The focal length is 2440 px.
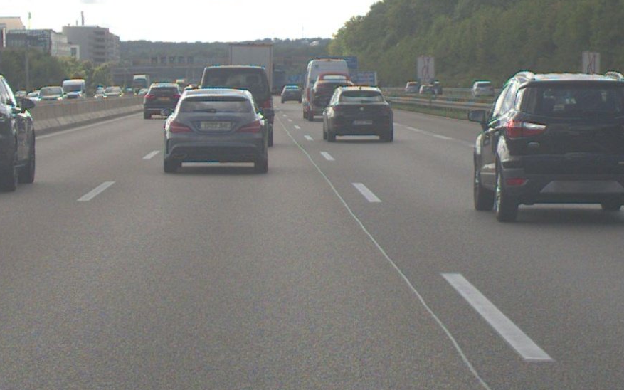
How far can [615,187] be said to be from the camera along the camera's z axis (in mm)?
25044

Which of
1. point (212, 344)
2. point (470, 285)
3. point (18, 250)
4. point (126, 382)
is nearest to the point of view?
point (126, 382)

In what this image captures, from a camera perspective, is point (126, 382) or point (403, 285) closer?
point (126, 382)

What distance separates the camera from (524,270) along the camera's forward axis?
1950 centimetres

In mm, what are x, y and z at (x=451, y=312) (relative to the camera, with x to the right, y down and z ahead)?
(918, 769, 16129)

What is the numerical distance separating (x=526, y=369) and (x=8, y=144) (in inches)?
762

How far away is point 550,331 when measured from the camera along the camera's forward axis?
15.0 m

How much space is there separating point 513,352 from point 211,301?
3459 millimetres

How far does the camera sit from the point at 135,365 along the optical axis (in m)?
13.1

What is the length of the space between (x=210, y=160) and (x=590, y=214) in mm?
13048

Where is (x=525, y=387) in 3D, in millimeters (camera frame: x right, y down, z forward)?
(1066, 956, 12231)

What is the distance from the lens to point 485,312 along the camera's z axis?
52.4ft

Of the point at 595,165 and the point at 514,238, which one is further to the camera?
the point at 595,165

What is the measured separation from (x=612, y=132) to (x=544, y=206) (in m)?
1.08

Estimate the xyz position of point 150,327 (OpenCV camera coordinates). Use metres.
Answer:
(-1.00, 0.81, 15.06)

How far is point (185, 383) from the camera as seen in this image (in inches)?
486

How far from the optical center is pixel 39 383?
479 inches

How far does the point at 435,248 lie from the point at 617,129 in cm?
352

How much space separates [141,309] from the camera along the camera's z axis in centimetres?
1618

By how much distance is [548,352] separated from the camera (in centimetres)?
1385

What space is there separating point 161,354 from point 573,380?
2467 millimetres

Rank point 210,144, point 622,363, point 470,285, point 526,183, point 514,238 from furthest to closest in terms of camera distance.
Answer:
point 210,144, point 526,183, point 514,238, point 470,285, point 622,363

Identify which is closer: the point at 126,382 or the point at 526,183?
the point at 126,382
